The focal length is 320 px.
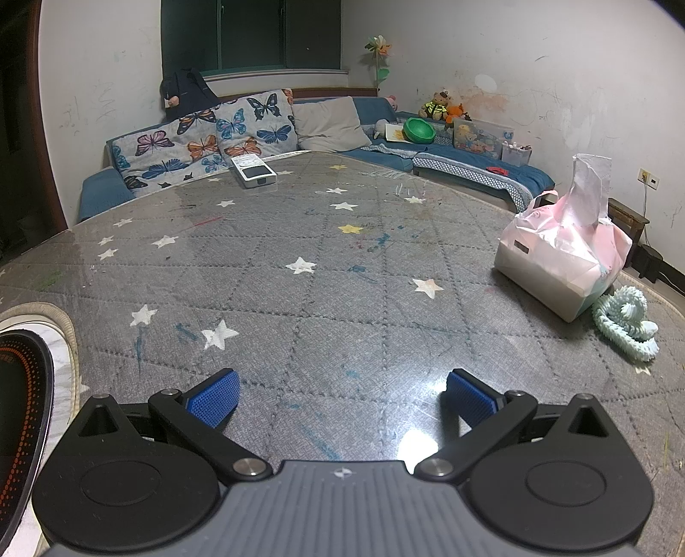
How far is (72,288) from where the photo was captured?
0.226 metres

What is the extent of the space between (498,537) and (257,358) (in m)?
0.156

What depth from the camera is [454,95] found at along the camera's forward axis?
219.8 centimetres

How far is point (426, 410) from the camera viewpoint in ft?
0.471

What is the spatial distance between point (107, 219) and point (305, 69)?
9.212 ft

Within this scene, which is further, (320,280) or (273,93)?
(273,93)

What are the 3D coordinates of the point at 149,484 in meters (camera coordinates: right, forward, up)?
(-0.034, 0.041, -0.034)

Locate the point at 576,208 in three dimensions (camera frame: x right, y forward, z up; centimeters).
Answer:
(18.0, 19.0, 6.7)

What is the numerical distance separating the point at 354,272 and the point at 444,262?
0.076 metres

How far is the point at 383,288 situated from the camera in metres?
0.223

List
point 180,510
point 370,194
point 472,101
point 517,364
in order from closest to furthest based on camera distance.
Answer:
point 180,510
point 517,364
point 370,194
point 472,101

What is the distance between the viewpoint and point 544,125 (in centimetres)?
179.5

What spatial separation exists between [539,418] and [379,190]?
13.94 inches

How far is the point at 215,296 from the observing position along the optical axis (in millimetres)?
217

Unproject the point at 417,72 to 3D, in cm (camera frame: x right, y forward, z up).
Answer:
(68.2, 230.4, 202.2)

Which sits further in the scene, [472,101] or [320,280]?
[472,101]

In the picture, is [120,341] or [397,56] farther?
[397,56]

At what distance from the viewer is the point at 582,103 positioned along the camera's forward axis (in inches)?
58.55

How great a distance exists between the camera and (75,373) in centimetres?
15.3

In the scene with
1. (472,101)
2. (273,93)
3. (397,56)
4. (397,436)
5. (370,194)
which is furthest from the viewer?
(397,56)

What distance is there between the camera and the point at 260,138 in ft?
5.514

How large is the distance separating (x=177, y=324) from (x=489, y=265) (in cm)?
24.5

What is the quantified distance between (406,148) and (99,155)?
1992mm
